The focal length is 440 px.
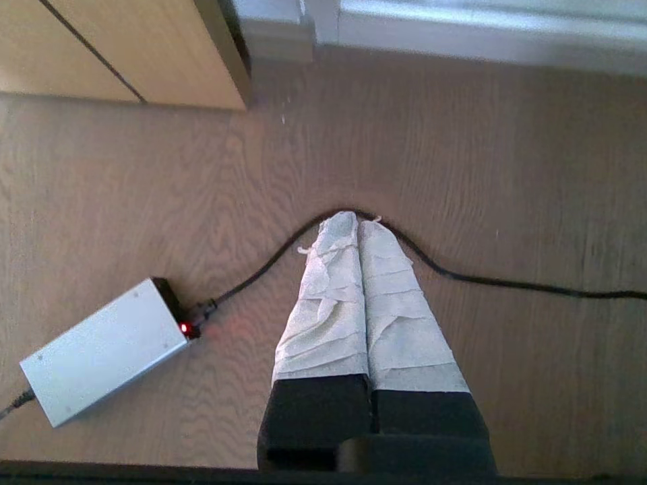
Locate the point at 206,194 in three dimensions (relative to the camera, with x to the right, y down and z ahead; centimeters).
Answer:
(-17.1, -7.1, 63.5)

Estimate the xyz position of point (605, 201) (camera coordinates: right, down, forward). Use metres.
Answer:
(0.393, -0.057, 0.615)

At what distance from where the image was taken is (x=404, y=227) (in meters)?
0.619

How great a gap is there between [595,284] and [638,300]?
60 mm

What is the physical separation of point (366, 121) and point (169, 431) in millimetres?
520

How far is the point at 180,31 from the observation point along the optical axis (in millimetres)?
453

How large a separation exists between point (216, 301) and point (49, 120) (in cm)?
38.6

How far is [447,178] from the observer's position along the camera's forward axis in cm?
62.6

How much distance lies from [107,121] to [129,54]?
7.25 inches

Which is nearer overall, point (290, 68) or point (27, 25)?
point (27, 25)

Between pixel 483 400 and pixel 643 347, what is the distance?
0.227 meters

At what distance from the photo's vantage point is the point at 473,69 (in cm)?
64.5

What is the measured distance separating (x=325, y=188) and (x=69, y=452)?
0.522 metres

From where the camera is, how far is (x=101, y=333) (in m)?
0.565

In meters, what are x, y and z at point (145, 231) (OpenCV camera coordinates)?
(-0.261, -0.017, 0.631)

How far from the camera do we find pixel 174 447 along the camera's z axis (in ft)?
1.944

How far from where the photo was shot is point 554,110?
63.3 cm

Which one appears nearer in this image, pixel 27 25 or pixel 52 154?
pixel 27 25

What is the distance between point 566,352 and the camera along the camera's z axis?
1.942ft

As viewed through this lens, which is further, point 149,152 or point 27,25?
point 149,152

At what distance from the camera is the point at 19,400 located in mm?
593
